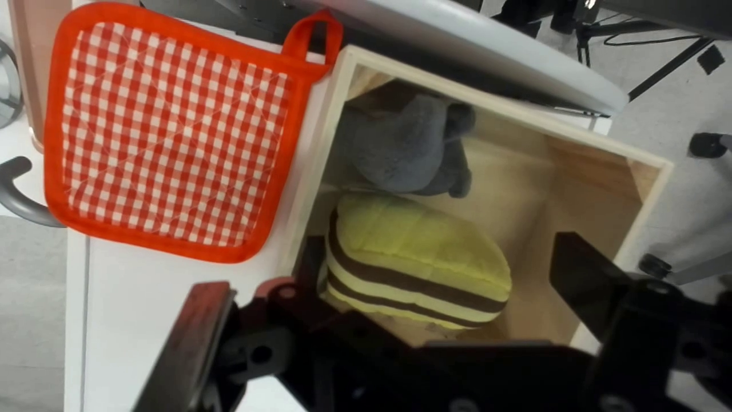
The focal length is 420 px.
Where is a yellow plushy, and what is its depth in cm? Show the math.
Position in the image: (421, 258)
Edges: (408, 318), (430, 208)
Size in pixels = √((430 - 408)² + (318 - 208)²) = 112 px
Physical size ≈ 4.9 cm
Depth = focal length × physical size / size in pixels = 420 × 4.9 / 112 = 18.4 cm
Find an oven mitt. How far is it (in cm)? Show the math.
Position in the image: (172, 134)
Edges: (46, 114), (297, 139)
Size in pixels = √((297 - 46)² + (139 - 114)²) = 252 px
Physical size ≈ 10.9 cm
Depth = focal length × physical size / size in pixels = 420 × 10.9 / 252 = 18.2 cm
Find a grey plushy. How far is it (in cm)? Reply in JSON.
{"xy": [400, 142], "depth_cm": 15.4}
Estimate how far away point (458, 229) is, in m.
0.187
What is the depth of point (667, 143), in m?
1.131
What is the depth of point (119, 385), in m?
0.236
